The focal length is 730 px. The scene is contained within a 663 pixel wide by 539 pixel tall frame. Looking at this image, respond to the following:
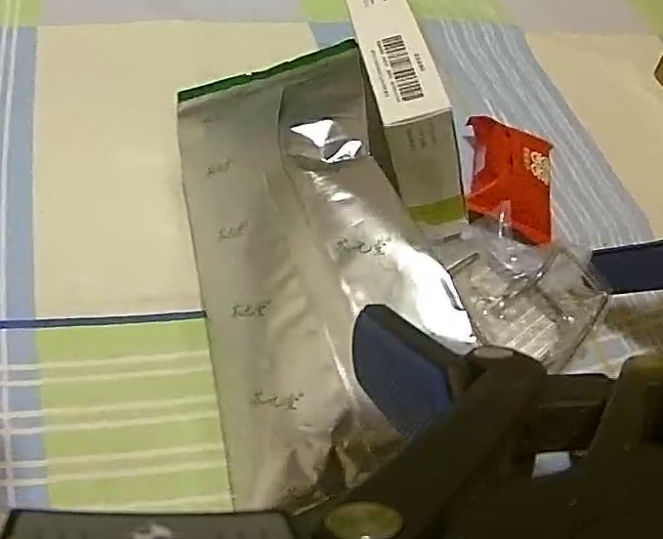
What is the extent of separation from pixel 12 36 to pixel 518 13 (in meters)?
0.287

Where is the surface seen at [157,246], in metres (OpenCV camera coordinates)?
(-0.057, -0.007, 0.235)

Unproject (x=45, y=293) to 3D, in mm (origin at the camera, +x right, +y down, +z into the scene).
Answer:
(-87, 9, 210)

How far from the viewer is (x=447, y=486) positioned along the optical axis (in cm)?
7.5

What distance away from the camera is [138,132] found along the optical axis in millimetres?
261

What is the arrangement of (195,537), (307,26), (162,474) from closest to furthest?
(195,537), (162,474), (307,26)

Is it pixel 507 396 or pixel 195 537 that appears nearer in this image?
pixel 195 537

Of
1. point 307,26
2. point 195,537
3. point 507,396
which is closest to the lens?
point 195,537

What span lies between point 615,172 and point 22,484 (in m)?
0.291

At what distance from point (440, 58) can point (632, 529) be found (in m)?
0.312

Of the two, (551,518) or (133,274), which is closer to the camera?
(551,518)

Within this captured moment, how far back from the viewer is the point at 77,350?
20.4 cm

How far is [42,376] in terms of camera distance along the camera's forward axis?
19.5cm

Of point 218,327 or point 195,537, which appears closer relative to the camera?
point 195,537

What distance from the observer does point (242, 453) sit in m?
0.195

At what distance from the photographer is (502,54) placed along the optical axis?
367mm

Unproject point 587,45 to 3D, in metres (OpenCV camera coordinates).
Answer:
(0.160, -0.128, 0.404)

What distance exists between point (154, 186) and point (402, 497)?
0.197m

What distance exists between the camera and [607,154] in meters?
0.341

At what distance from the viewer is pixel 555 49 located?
15.31 inches

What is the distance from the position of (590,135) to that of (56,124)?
255mm

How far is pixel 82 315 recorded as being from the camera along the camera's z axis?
0.691 ft

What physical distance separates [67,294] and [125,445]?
0.174 ft
